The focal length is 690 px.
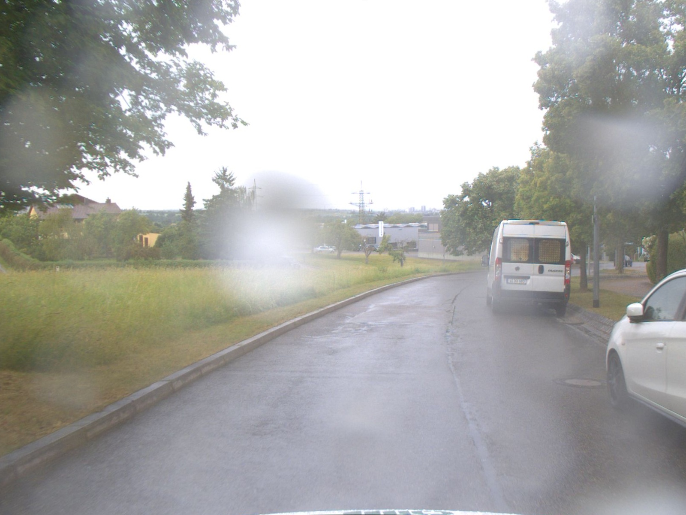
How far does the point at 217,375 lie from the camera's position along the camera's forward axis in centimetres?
887

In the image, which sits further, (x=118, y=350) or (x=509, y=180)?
(x=509, y=180)

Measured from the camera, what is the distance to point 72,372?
8.11 metres

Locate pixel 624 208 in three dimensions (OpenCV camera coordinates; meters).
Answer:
(6.10, -1.01, 14.82)

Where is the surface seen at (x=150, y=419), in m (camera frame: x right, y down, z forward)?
(-1.82, 1.47, 6.62)

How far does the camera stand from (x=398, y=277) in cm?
3853

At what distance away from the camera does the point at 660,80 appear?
13567 mm

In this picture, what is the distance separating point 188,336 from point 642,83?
949 centimetres

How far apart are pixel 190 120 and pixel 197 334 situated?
4021 mm

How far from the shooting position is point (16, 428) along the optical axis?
560cm

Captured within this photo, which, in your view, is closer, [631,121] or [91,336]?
[91,336]

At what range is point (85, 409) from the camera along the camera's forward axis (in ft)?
20.7

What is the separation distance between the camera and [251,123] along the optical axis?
995cm

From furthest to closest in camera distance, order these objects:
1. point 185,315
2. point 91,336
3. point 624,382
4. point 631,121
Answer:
point 631,121 → point 185,315 → point 91,336 → point 624,382

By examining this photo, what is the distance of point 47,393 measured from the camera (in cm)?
668

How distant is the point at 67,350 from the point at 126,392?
1.53 m

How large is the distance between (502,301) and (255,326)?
8739mm

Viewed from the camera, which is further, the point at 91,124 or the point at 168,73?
the point at 168,73

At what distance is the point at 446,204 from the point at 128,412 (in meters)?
61.0

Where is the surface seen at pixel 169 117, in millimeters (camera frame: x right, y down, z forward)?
(-2348, -1811, 9453)

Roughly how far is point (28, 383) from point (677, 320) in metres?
6.21

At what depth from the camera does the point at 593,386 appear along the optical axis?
27.7 feet

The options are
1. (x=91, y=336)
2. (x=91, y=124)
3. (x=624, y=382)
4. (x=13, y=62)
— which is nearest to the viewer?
(x=13, y=62)
